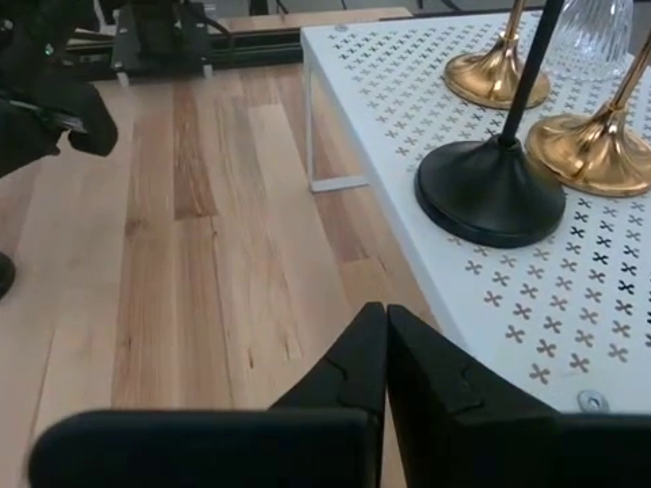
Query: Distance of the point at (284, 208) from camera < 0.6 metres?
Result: yes
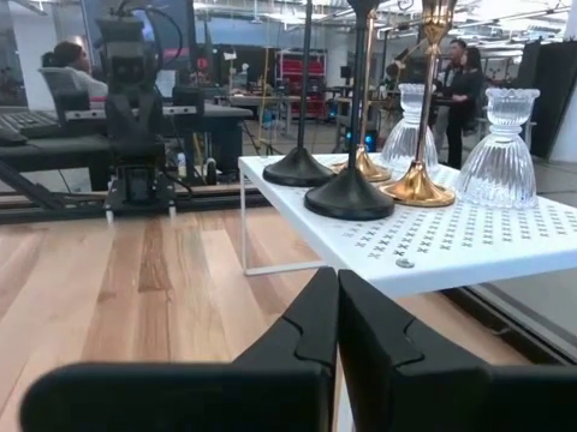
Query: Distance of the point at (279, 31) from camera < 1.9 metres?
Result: no
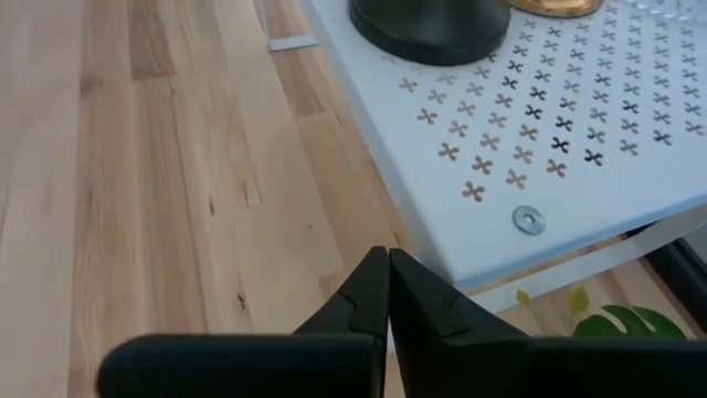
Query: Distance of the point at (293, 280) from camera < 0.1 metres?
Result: no
